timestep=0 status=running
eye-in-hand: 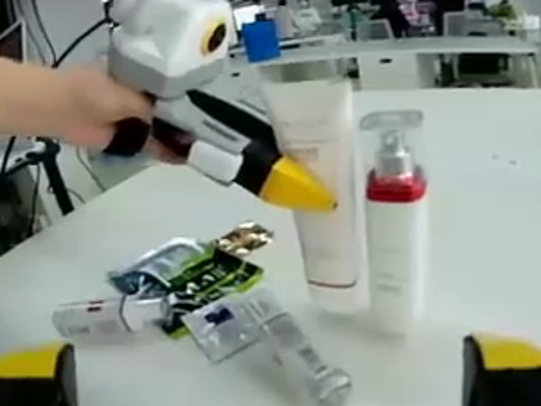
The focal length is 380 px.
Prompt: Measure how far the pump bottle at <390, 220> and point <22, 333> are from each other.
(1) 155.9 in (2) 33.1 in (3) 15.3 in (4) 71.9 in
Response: 3

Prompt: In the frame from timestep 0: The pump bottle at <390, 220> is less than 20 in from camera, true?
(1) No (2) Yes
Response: 2

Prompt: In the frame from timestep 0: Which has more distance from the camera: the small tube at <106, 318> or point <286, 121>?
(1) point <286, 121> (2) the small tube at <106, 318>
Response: 2

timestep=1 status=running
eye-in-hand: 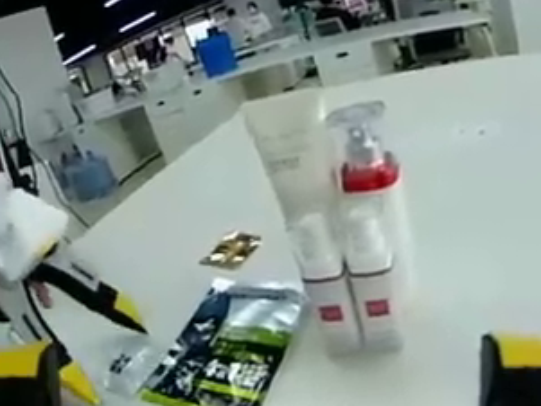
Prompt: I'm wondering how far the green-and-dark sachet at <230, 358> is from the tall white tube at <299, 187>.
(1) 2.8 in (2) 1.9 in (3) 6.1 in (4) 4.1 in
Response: 3

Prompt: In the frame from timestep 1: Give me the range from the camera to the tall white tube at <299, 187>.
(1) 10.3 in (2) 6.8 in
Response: 1

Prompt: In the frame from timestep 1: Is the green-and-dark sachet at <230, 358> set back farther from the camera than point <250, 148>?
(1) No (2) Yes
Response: 1

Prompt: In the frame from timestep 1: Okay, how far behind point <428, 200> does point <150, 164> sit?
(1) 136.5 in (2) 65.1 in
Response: 1

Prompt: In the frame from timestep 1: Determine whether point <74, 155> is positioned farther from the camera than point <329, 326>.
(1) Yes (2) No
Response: 1

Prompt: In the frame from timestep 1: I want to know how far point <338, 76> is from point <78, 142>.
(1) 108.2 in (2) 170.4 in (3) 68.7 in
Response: 1

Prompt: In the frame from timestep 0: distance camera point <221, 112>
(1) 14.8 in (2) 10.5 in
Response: 2

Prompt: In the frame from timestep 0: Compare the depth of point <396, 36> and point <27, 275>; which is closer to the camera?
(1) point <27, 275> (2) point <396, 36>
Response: 1

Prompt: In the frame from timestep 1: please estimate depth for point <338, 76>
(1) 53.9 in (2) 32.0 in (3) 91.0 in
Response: 3

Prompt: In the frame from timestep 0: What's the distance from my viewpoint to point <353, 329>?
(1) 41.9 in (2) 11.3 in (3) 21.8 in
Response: 2

